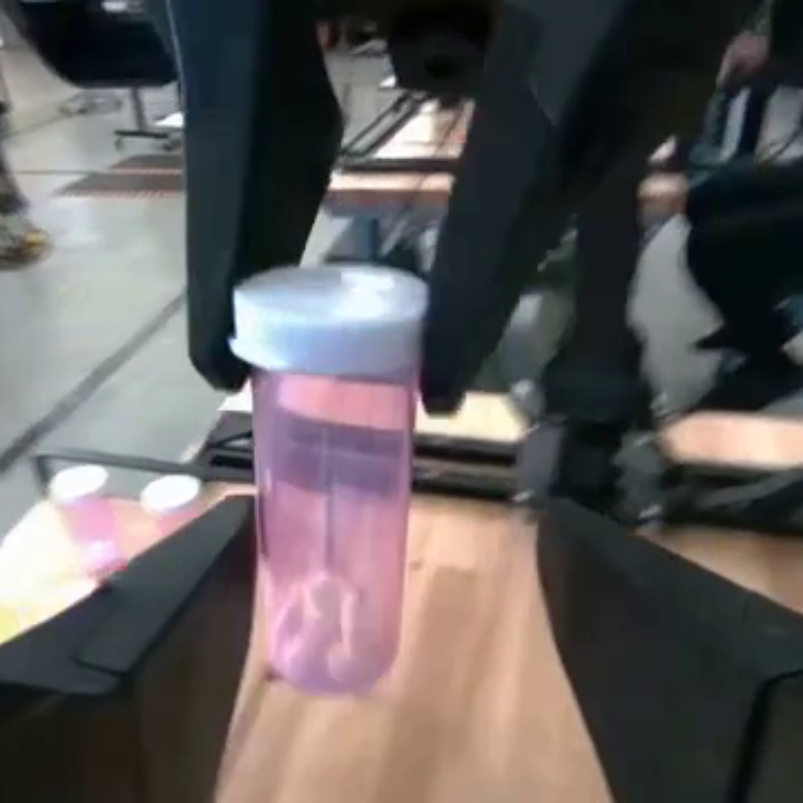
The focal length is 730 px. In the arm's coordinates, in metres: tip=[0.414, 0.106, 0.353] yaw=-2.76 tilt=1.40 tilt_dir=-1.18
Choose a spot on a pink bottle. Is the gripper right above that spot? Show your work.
Pink bottle: pixel (329, 320)
Spot straight below the gripper: (412, 533)
Error right in the image: about -0.010 m
Error up in the image: about 0.003 m
Image right, in the arm's axes = (cos(yaw), sin(yaw)) = (cos(-2.76), sin(-2.76)) = (-0.928, -0.372)
Image up, in the arm's axes = (-sin(yaw), cos(yaw)) = (0.372, -0.928)
Move = error right * image right + error up * image up = -0.010 * (-0.928, -0.372) + 0.003 * (0.372, -0.928) = (0.010, 0.001) m
New position = tip + move = (0.414, 0.106) + (0.010, 0.001) = (0.424, 0.107) m
Distance to move = sqrt(0.010^2 + 0.001^2) = 0.010 m
Lined up (within 0.02 m)? 0.010 < 0.02, so yes
